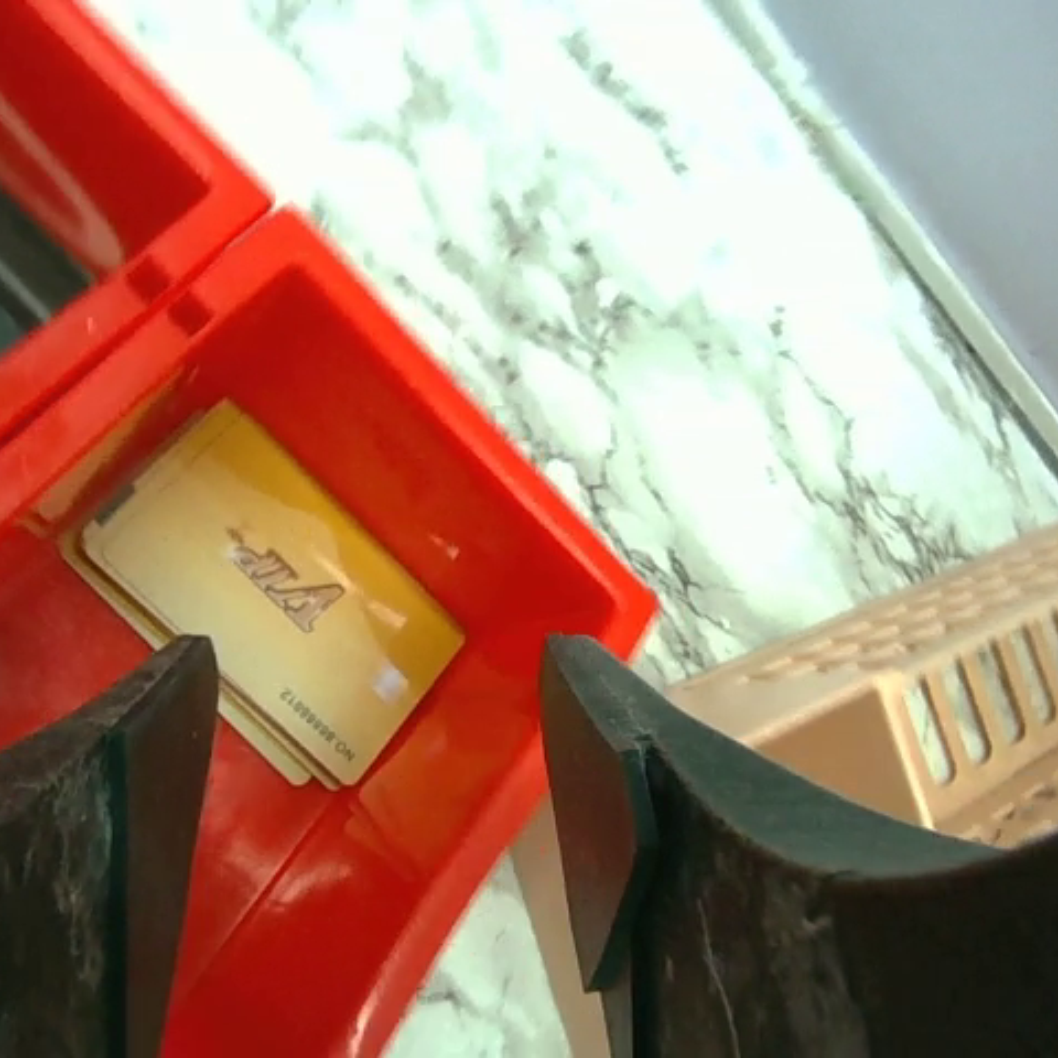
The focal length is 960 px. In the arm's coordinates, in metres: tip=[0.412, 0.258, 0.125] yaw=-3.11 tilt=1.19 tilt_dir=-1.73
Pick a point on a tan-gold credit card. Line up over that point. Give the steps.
Tan-gold credit card: at (232, 549)
Spot straight below the gripper: (212, 713)
Gap right in the image ≈ 0.001 m
Gap up in the image ≈ 0.040 m
Image right, in the arm's axes = (cos(yaw), sin(yaw)) = (cos(-3.11), sin(-3.11)) = (-1.000, -0.032)
Image up, in the arm's axes = (-sin(yaw), cos(yaw)) = (0.032, -1.000)
Move = gap right × image right + gap up × image up = 0.001 × (-1.000, -0.032) + 0.040 × (0.032, -1.000) = (0.000, -0.040) m
Target = tip + move = (0.412, 0.258) + (0.000, -0.040) = (0.412, 0.218) m
Distance to move = √(0.000² + (-0.040)²) = 0.040 m
Already lined up (within 0.02 m)? 0.040 ≥ 0.02, so no
